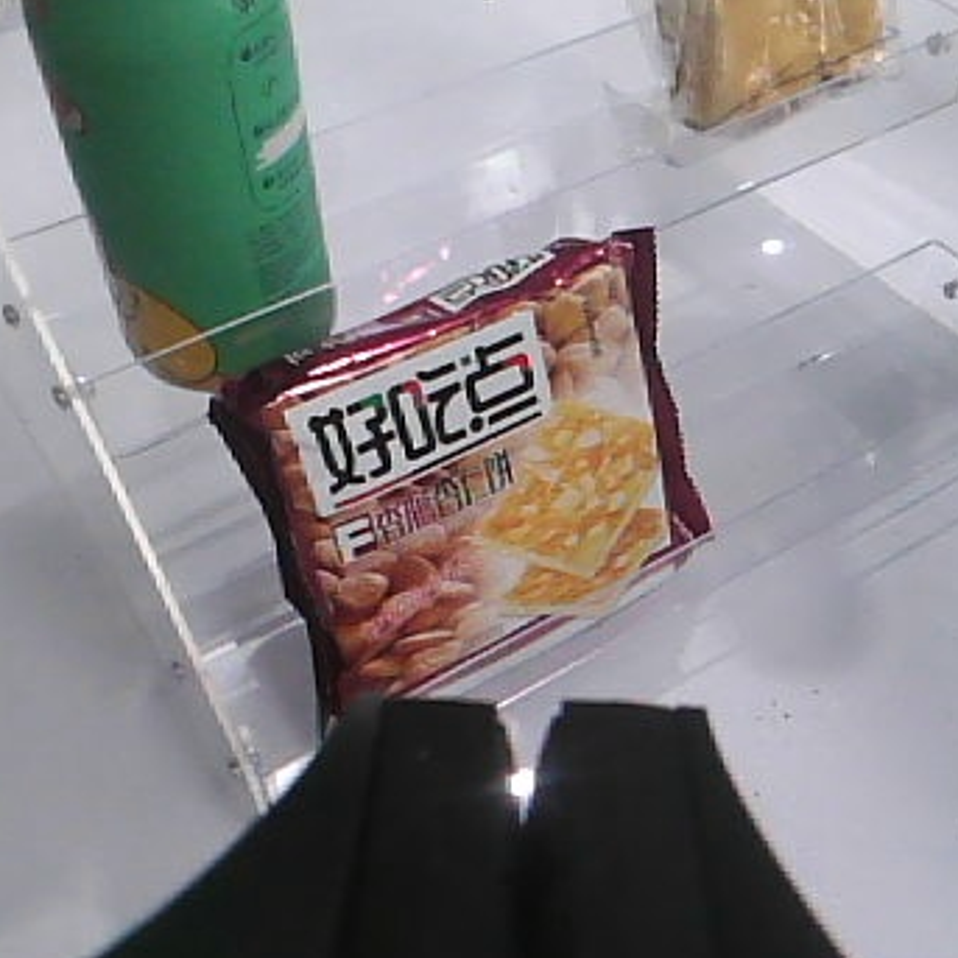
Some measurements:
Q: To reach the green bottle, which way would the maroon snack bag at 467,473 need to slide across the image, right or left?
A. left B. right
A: A. left
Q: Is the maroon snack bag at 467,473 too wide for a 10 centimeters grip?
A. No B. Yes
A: B. Yes
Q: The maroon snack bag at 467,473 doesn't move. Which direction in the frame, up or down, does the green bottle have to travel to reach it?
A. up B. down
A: B. down
